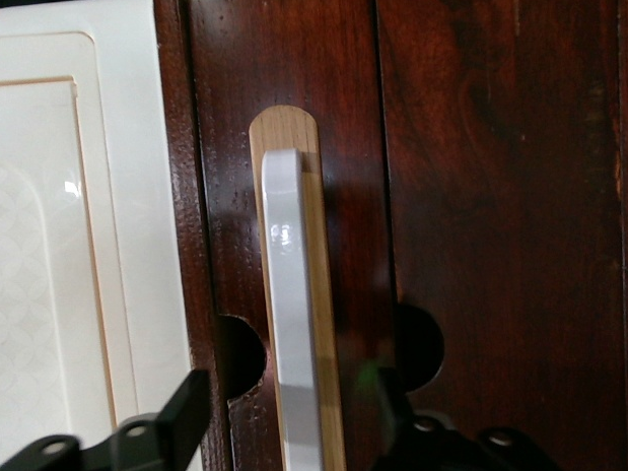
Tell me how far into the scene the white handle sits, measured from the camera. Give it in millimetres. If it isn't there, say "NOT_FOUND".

144 mm

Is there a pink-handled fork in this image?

no

